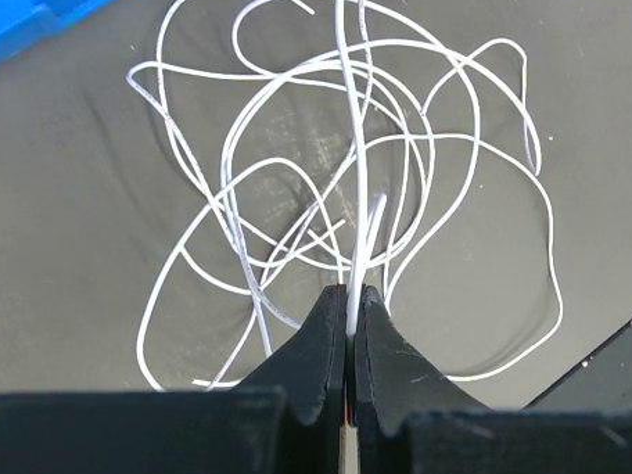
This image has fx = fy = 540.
nearer of the surface at <179, 100> and the surface at <336, 305>	The surface at <336, 305>
the surface at <631, 185> z-depth	32.6 cm
estimated depth of the surface at <96, 315>	22.0 cm
camera range to the surface at <178, 7>	22.0 cm
farther one between the surface at <154, 179> and the surface at <453, 165>	The surface at <453, 165>
the surface at <453, 165> distance from the surface at <631, 185>	13.6 cm
